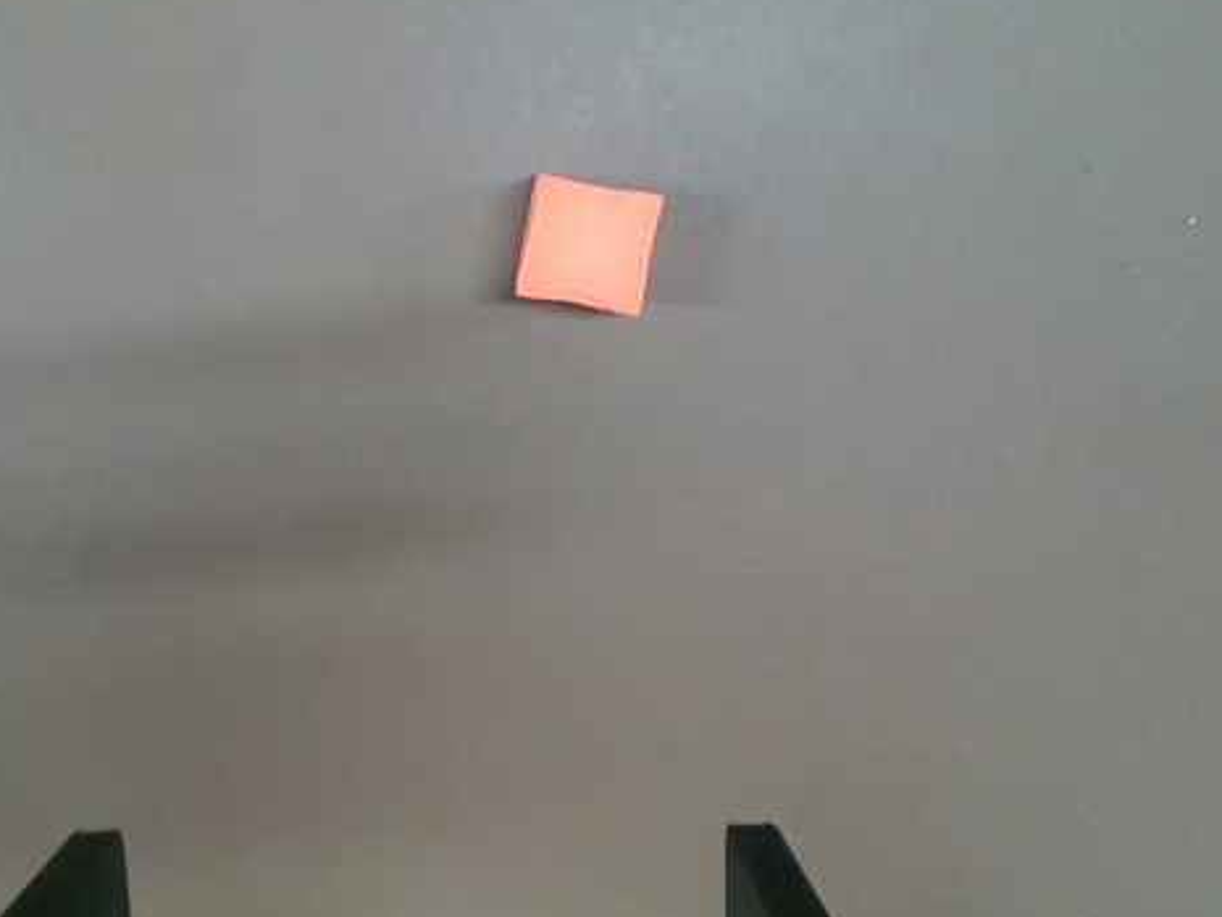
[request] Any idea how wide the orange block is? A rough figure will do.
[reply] 66 mm.
